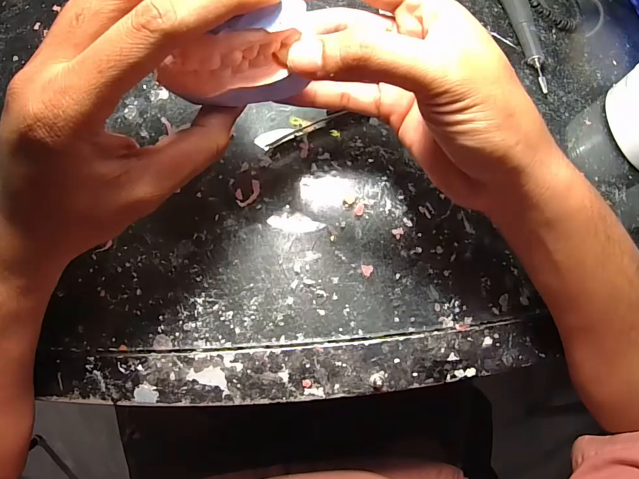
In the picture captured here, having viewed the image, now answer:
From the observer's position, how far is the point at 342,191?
24.7 cm

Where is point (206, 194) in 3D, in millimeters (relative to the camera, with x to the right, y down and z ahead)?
(-69, -28, 240)

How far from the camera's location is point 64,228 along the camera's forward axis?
0.450 feet

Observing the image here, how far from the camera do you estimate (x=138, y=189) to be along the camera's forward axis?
0.143m

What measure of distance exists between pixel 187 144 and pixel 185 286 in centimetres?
10.4

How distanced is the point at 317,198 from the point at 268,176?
34mm

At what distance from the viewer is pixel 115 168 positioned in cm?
13.3

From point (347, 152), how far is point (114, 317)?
179 mm

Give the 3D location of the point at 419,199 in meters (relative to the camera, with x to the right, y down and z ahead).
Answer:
(0.064, -0.026, 0.250)

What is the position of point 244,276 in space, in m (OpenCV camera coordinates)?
(-0.044, 0.022, 0.232)

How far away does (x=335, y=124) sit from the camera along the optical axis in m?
0.256

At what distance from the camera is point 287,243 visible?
0.238 metres

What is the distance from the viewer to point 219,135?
0.524 ft

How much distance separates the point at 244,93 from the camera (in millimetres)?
155

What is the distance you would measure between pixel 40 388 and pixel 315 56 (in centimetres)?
25.6

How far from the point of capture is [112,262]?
22.7cm

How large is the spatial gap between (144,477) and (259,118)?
43.7cm

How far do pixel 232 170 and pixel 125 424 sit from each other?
392 millimetres
